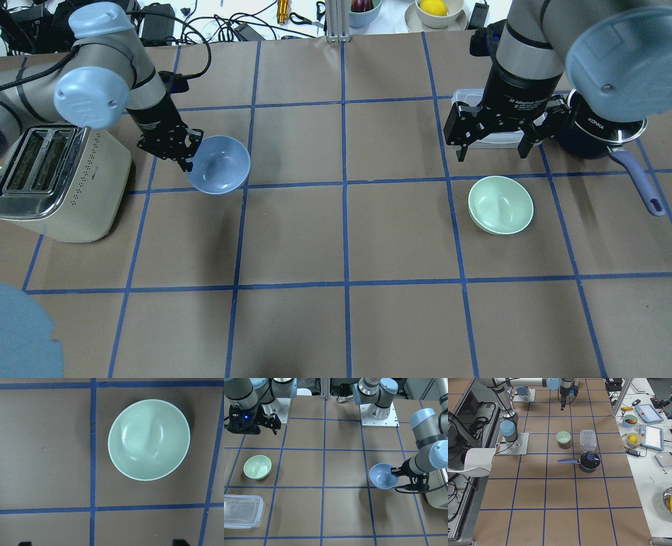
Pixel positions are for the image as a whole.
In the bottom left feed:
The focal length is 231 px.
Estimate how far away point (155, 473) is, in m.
0.403
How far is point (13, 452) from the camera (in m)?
0.428
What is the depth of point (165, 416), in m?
0.393
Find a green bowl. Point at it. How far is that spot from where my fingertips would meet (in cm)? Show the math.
Where the fingertips would meet: pixel (100, 545), depth ≈ 16.0 cm
Green bowl: pixel (149, 439), depth ≈ 42.6 cm
Forward = object depth - fingertip depth = 42.6 - 16.0 = 26.6 cm
Right of the fingertips ≈ 11.0 cm
Down from the fingertips ≈ -10.0 cm
Distance = √(forward² + right² + down²) = √(26.6² + 11.0² + (-10.0)²) = 30.5 cm
